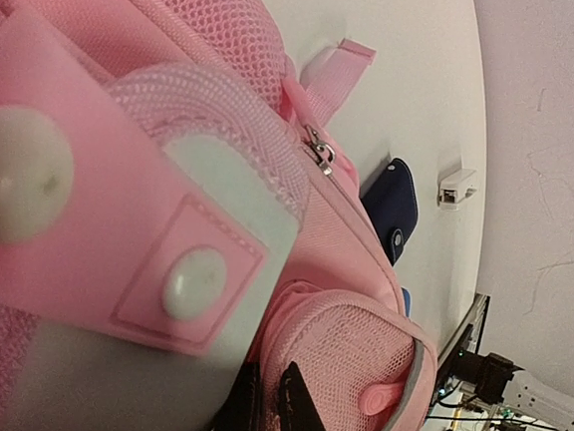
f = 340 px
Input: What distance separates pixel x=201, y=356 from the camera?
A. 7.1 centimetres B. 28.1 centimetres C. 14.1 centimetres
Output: A. 7.1 centimetres
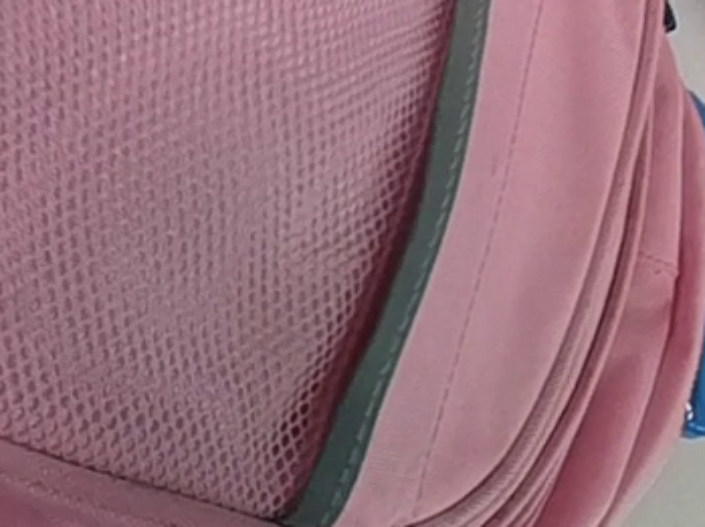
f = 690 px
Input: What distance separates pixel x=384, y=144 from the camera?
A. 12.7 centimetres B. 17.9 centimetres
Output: A. 12.7 centimetres
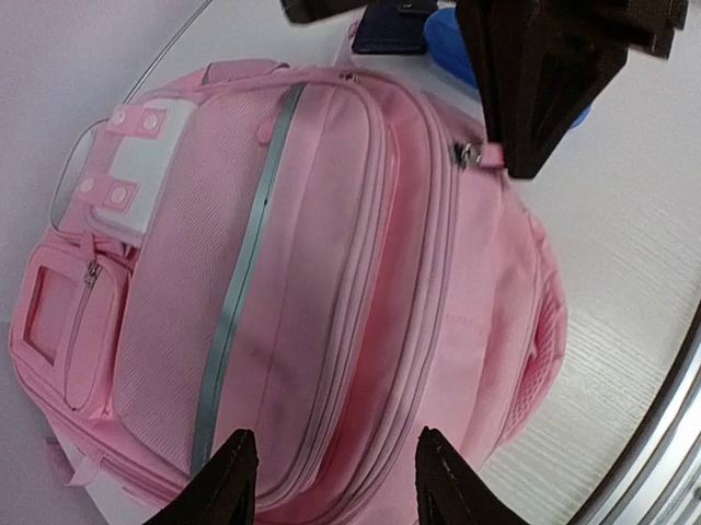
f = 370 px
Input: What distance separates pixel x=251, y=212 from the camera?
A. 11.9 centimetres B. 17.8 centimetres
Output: B. 17.8 centimetres
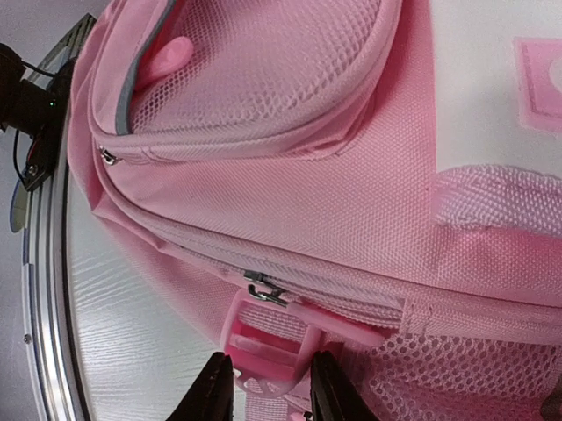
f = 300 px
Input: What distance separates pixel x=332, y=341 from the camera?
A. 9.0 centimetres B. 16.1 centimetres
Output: A. 9.0 centimetres
